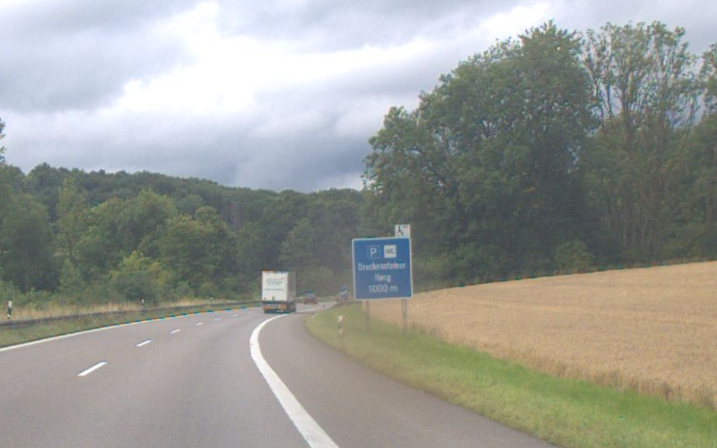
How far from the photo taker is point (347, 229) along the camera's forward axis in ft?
236

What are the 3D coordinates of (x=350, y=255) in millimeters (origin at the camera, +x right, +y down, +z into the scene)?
(-432, 1573, 71628)

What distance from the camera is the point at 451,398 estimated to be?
2255 cm

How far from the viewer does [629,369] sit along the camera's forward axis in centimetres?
3558

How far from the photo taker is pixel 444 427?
17542 millimetres

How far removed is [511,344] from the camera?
49.1 meters

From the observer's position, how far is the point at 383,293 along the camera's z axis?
7204 centimetres

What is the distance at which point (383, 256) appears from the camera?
236 ft

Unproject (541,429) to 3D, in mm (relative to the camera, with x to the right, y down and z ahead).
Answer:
(2194, 2370, 17071)

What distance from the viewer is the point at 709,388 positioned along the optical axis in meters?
29.6

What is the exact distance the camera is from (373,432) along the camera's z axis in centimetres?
1674

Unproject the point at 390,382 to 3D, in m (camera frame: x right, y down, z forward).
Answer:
(0.60, 2.88, 26.57)
